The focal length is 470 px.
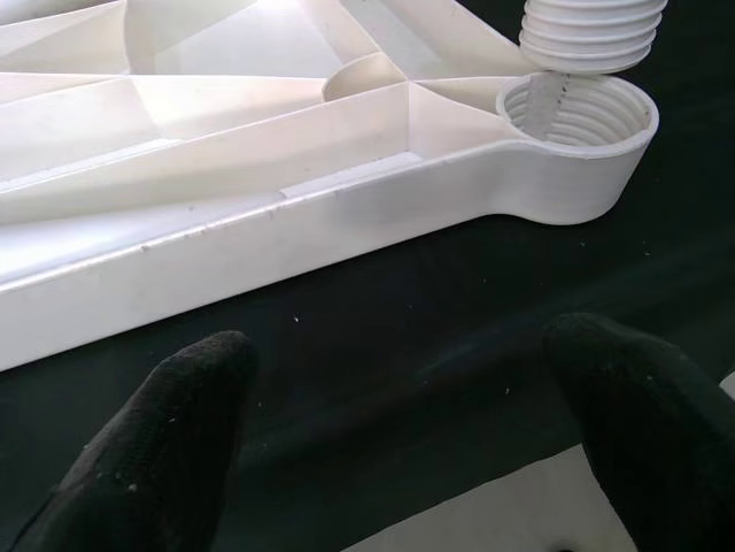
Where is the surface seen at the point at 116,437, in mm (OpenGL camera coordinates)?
(-34, -21, -62)

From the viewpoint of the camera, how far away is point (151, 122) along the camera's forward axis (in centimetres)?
20.4

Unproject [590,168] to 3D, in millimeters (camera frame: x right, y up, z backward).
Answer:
(73, 36, -157)

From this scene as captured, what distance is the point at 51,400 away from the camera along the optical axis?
146 mm

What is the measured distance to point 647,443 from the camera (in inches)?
2.71

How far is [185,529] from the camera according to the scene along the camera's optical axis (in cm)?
6.6

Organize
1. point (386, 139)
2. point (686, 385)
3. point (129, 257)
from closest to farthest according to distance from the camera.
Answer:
point (686, 385) → point (129, 257) → point (386, 139)

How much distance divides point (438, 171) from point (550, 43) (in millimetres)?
57

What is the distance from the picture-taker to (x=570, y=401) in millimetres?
92

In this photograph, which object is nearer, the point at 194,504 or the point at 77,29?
the point at 194,504

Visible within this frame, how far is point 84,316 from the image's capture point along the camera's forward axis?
144mm

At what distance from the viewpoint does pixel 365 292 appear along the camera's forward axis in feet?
0.544

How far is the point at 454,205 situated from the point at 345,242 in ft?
0.137

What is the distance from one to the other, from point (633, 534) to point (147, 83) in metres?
0.214

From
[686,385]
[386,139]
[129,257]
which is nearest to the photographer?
[686,385]

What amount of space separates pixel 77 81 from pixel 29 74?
27 mm

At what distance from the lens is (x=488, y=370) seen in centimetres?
15.4

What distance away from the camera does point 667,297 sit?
16.3cm

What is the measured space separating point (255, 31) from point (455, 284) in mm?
205

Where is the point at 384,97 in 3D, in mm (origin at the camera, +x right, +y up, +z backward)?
(4, 68, -178)

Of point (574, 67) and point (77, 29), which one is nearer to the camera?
point (574, 67)

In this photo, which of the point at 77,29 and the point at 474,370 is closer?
the point at 474,370

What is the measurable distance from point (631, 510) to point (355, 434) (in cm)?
8.8
